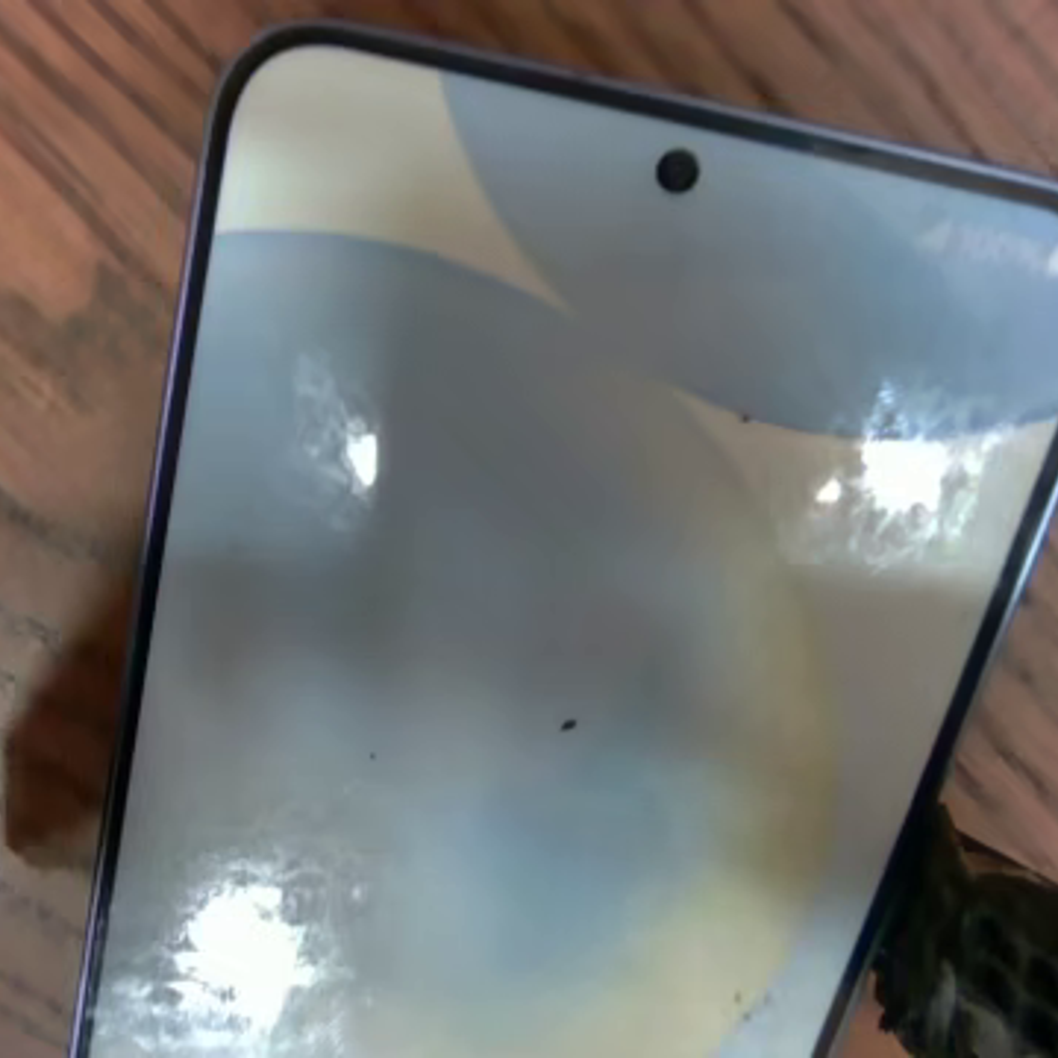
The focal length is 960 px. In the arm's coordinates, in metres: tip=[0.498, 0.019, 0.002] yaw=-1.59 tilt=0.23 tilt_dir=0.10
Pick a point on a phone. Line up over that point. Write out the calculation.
Phone: at (645, 357)
Where the gripper would land: (431, 868)
Error right in the picture ≈ 0.017 m
Error up in the picture ≈ 0.050 m
Picture right, in the arm's axes = (cos(yaw), sin(yaw)) = (cos(-1.59), sin(-1.59)) = (-0.019, -1.000)
Picture up, in the arm's axes = (-sin(yaw), cos(yaw)) = (1.000, -0.019)
Move = error right × picture right + error up × picture up = 0.017 × (-0.019, -1.000) + 0.050 × (1.000, -0.019) = (0.050, -0.018) m
New position = tip + move = (0.498, 0.019) + (0.050, -0.018) = (0.548, 0.001) m
Length of the move = √(0.050² + (-0.018)²) = 0.053 m
Lined up before moving (within 0.02 m)? 0.053 ≥ 0.02, so no
